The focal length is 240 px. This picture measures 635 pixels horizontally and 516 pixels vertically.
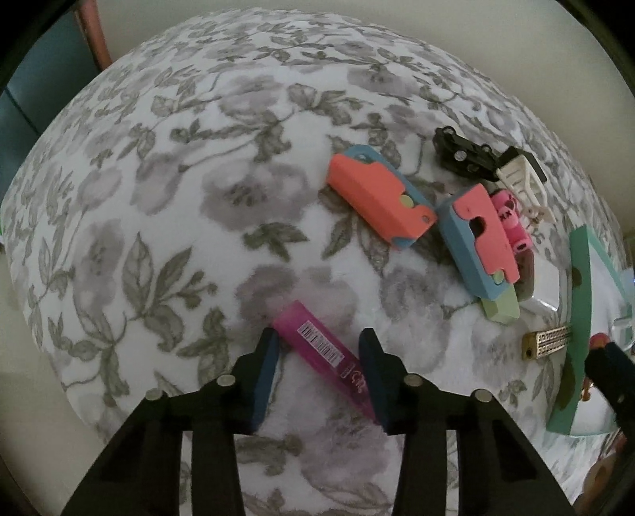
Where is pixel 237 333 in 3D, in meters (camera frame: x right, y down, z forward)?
(-0.042, 0.033, 0.123)

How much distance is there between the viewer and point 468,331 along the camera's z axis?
0.435 feet

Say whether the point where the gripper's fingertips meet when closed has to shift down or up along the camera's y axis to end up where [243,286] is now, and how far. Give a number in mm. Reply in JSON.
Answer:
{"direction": "up", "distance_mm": 27}

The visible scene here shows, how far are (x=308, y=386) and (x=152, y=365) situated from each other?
0.093m

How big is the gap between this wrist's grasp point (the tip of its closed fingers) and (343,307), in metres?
0.022

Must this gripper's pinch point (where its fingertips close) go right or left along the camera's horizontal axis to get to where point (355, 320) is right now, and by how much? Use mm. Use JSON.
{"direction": "right", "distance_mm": 21}

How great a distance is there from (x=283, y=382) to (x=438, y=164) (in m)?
0.192

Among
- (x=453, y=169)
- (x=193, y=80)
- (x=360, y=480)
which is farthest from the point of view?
(x=193, y=80)

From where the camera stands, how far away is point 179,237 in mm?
135

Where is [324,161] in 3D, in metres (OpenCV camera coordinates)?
(0.005, -0.077, 0.156)

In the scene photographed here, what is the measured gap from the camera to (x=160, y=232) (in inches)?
5.29

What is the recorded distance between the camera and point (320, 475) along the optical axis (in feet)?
0.339

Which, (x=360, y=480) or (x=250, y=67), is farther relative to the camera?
(x=250, y=67)

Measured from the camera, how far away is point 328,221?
144 mm

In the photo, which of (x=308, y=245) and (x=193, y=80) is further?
(x=193, y=80)

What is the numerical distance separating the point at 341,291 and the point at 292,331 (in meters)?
0.036

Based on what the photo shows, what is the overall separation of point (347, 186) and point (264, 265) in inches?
2.59

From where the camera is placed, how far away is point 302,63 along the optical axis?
0.197 metres

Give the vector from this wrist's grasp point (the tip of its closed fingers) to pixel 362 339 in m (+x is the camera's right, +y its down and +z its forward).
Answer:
(0.022, -0.003, -0.019)

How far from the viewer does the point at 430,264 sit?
0.466 feet

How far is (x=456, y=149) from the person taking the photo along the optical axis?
0.140 meters

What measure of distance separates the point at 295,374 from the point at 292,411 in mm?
21

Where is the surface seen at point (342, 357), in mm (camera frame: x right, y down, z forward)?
(13, 42, 114)

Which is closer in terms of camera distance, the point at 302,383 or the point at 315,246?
the point at 302,383

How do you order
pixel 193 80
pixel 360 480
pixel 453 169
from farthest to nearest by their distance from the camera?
pixel 193 80
pixel 453 169
pixel 360 480

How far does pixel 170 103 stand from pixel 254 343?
24.5cm

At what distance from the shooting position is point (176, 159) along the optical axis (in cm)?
15.0
